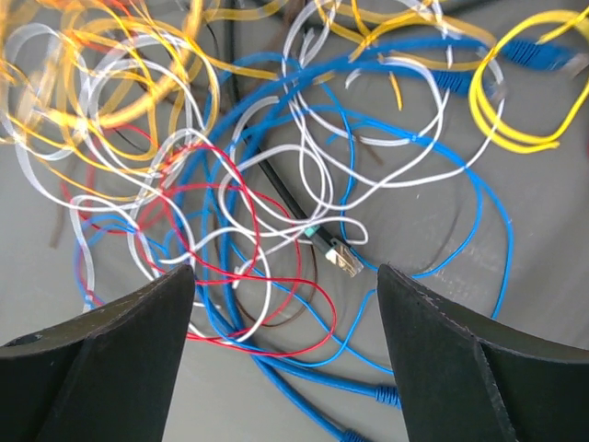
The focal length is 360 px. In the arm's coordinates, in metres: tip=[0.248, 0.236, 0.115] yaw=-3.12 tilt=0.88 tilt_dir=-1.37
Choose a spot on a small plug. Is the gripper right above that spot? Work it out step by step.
Small plug: at (338, 255)
Going straight down, the gripper lands at: (317, 251)
Offset right in the picture ≈ 0.015 m
Offset up in the picture ≈ -0.001 m
Picture right, in the arm's axes = (cos(yaw), sin(yaw)) = (cos(-3.12), sin(-3.12)) = (-1.000, -0.022)
Picture up, in the arm's axes = (-sin(yaw), cos(yaw)) = (0.022, -1.000)
Move = offset right × picture right + offset up × picture up = 0.015 × (-1.000, -0.022) + (-0.001) × (0.022, -1.000) = (-0.015, 0.001) m
New position = tip + move = (0.248, 0.236) + (-0.015, 0.001) = (0.233, 0.237) m
Length of the move = √((-0.015)² + 0.001²) = 0.015 m
Lined up (within 0.02 m)? 0.015 < 0.02, so yes
